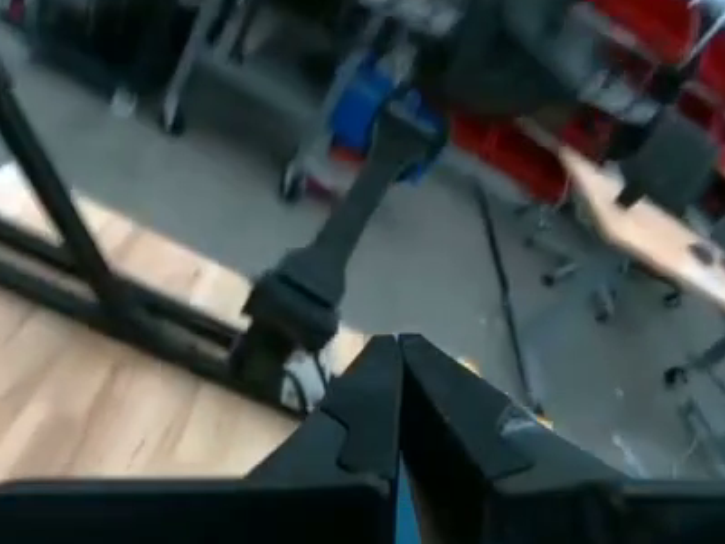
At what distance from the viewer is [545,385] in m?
2.370

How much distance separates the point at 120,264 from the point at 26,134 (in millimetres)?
196

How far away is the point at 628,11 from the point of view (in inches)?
111.44

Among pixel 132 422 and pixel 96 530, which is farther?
pixel 132 422

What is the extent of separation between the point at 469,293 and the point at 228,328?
2076 mm

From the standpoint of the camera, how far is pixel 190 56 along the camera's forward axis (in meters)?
2.182

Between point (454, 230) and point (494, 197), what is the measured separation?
0.757 meters

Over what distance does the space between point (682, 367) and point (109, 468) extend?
3207 millimetres

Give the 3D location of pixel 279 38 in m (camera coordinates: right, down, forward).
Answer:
(-0.390, -1.085, 2.668)

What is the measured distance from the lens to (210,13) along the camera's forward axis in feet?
6.870

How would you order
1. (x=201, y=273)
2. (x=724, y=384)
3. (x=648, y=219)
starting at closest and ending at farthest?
(x=201, y=273)
(x=648, y=219)
(x=724, y=384)

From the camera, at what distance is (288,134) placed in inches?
113.62

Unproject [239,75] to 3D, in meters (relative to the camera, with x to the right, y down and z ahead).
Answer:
(-0.485, -0.774, 2.249)

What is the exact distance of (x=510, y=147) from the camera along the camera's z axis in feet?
10.911

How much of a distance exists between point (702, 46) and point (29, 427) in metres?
3.429

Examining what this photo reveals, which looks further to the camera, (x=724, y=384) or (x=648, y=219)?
(x=724, y=384)

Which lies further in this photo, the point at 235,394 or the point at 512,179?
the point at 512,179

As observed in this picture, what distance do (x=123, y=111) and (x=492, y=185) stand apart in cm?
219.8

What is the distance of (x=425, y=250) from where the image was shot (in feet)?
8.882

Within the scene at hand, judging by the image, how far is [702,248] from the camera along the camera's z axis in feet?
7.717

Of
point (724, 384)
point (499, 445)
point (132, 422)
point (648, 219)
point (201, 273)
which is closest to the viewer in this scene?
point (499, 445)

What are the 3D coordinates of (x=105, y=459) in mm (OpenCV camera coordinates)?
(-212, 155, 475)

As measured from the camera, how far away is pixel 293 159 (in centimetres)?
246.9
